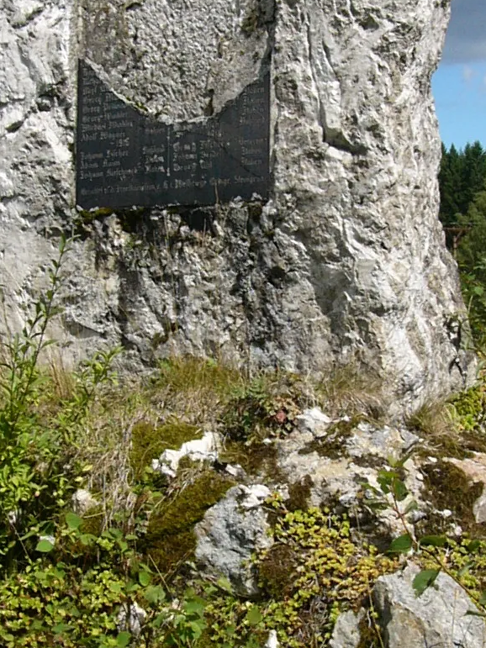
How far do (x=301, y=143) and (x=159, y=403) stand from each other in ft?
4.60

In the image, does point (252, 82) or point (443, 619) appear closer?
point (443, 619)

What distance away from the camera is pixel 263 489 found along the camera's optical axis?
417 centimetres

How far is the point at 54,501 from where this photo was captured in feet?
13.7

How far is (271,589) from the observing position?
388 cm

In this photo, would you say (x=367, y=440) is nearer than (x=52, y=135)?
Yes

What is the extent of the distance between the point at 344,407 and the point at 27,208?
6.98 ft

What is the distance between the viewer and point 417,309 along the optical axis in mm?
5071

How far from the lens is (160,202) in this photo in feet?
17.5

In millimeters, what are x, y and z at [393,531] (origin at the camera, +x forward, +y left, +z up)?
(3963, -564, -780)

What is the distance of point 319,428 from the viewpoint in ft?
14.8

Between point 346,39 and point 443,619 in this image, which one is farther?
point 346,39

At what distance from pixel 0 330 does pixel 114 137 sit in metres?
1.21

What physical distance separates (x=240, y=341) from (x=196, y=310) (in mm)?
295

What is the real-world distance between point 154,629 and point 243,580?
1.59ft

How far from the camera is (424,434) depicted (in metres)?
4.69

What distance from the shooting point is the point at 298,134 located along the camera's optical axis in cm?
500

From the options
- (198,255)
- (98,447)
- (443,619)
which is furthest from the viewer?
(198,255)

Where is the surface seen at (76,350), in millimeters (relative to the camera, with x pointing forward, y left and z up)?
(5470, 869, -139)

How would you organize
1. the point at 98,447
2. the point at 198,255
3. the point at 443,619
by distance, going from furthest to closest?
the point at 198,255
the point at 98,447
the point at 443,619

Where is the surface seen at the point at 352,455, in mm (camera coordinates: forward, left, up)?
(4307, -449, -536)

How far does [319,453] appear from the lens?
4.33 m

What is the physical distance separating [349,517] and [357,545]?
12 cm
